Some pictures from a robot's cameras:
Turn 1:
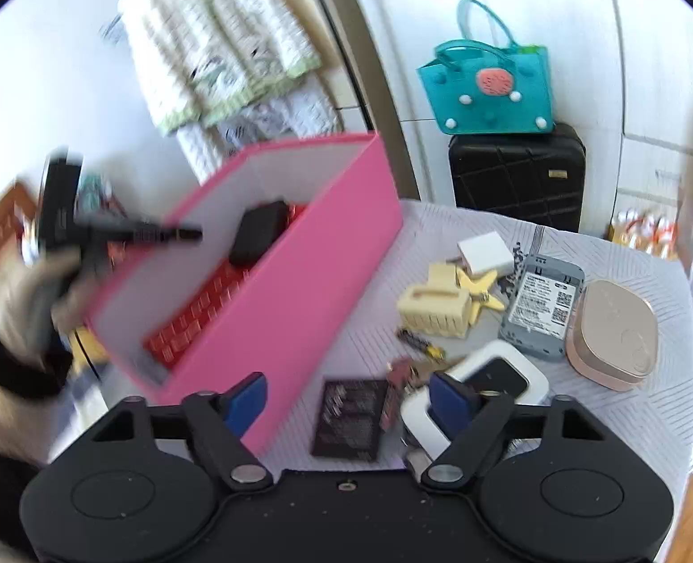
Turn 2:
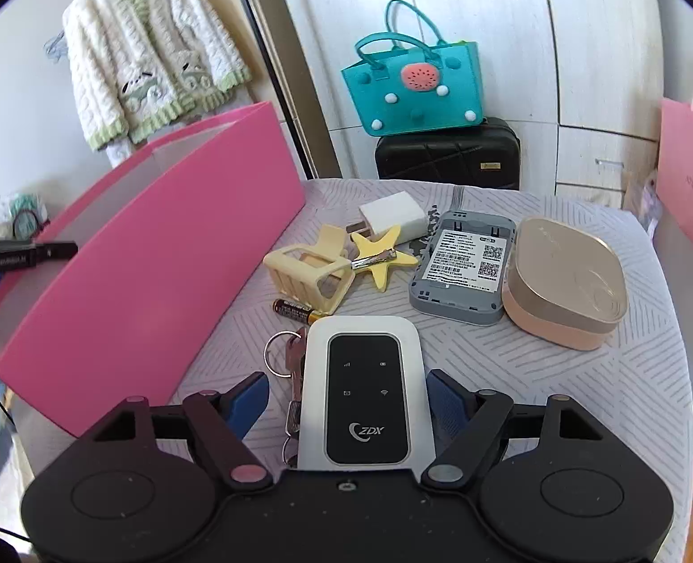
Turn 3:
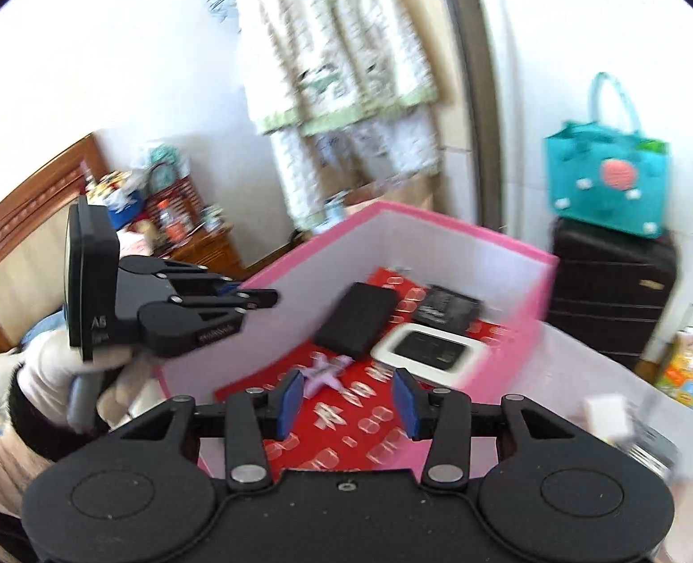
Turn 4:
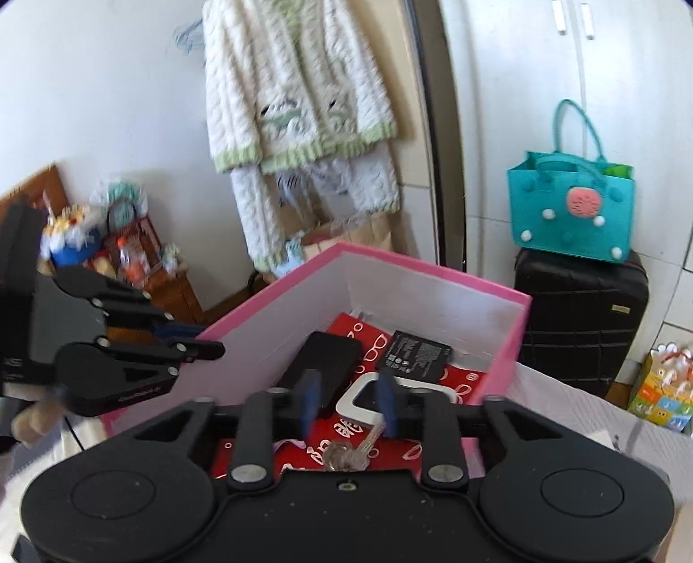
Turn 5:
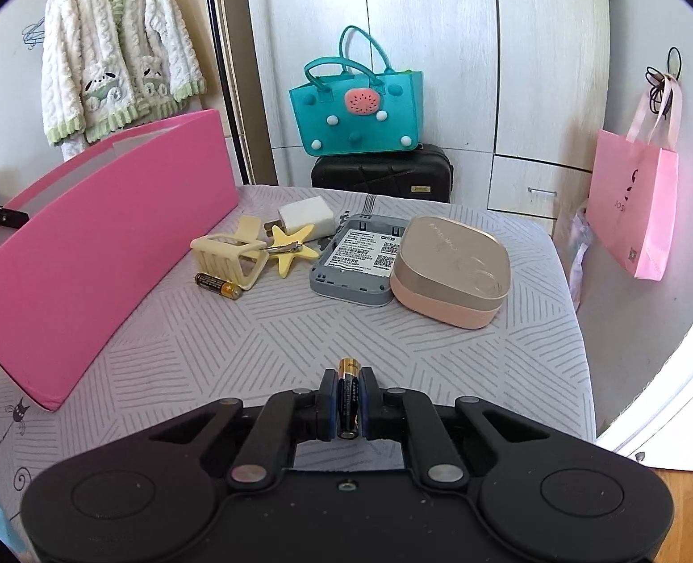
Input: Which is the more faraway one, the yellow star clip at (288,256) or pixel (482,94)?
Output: Pixel (482,94)
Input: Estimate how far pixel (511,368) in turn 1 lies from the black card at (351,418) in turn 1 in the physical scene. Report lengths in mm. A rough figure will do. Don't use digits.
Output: One hundred nineteen millimetres
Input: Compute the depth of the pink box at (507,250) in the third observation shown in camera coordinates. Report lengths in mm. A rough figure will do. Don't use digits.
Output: Two hundred seventy-one millimetres
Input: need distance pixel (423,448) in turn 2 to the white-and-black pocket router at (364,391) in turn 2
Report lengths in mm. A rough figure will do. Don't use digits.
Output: Thirty-four millimetres
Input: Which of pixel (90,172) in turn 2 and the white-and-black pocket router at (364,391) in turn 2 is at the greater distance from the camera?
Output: Pixel (90,172) in turn 2
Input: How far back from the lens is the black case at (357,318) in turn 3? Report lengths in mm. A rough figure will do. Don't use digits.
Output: Three hundred forty-five millimetres
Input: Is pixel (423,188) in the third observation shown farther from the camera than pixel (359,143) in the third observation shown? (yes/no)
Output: No
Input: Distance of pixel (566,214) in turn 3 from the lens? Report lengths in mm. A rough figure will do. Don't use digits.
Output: Six hundred sixty-five millimetres
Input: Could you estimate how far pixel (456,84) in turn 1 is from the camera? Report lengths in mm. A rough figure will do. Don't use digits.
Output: Six hundred fifty-one millimetres
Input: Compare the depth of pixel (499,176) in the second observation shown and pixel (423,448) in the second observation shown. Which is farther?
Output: Pixel (499,176) in the second observation shown
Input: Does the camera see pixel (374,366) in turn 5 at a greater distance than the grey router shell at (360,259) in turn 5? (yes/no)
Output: No
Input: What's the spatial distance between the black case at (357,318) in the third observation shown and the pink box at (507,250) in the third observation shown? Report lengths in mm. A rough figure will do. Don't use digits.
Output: One hundred sixty-five millimetres
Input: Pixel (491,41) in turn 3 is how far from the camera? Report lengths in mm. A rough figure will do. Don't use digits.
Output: Six hundred sixty-nine millimetres
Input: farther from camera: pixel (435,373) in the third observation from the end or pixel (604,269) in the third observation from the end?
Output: Pixel (604,269) in the third observation from the end
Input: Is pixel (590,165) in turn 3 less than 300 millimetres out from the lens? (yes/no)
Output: No
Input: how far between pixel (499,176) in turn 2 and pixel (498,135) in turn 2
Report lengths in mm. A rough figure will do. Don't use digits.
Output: One hundred one millimetres
